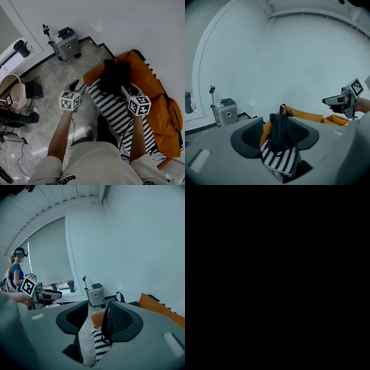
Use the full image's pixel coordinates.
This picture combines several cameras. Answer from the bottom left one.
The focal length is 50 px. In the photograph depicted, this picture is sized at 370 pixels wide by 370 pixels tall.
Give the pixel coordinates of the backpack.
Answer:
[133, 303]

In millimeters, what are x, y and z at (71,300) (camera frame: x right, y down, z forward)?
(-621, 682, 1553)

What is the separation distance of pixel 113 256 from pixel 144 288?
3.089 feet

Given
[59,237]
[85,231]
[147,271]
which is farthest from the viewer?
[59,237]

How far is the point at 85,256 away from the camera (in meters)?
1.209

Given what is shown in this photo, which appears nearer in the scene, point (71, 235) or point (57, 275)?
point (71, 235)

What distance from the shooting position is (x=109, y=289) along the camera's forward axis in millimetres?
1404

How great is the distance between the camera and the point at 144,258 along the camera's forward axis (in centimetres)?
42.5

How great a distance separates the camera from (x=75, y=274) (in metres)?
1.335

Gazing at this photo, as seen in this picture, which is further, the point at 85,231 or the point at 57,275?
the point at 57,275

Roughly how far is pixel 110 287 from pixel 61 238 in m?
1.897

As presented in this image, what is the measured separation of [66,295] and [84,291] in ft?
1.864

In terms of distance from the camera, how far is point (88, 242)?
1.118 m

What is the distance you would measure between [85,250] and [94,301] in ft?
3.749

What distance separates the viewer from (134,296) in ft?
2.439

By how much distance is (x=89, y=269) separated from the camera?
127.9 centimetres

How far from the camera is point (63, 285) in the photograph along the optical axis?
186.8 cm

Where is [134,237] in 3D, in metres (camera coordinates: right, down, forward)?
(0.518, -0.520, 0.469)
